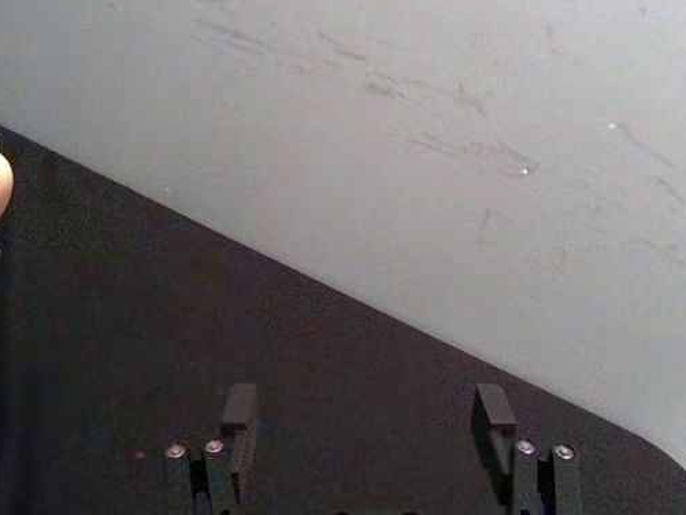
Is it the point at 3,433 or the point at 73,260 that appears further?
the point at 73,260

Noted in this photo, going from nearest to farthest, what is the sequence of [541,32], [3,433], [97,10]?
[3,433]
[541,32]
[97,10]

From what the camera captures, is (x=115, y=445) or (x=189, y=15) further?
(x=189, y=15)

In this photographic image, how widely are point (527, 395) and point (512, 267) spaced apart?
98 millimetres

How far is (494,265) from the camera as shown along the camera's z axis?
41.3 centimetres

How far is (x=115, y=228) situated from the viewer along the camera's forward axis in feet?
1.34

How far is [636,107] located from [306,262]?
0.881 ft

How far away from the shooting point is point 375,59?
1.239 ft

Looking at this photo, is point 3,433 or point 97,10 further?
point 97,10

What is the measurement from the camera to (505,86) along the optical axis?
361 millimetres

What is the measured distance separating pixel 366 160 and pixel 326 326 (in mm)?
128

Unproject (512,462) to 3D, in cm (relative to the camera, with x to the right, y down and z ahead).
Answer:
(4.3, 5.2, 13.9)

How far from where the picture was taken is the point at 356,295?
456 millimetres

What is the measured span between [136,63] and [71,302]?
0.21 m

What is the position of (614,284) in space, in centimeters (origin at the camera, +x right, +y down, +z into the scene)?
(19.8, 1.9, 39.4)

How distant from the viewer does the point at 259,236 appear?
0.46m

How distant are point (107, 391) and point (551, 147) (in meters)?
0.32

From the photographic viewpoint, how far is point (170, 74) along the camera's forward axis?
1.395 feet

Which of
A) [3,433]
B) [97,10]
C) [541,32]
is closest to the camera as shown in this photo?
[3,433]

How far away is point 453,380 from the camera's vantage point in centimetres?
40.2

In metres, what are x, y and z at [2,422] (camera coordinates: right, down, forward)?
(-0.160, 0.077, 0.254)

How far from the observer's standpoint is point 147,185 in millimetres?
472

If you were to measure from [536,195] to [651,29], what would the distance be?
0.409 ft
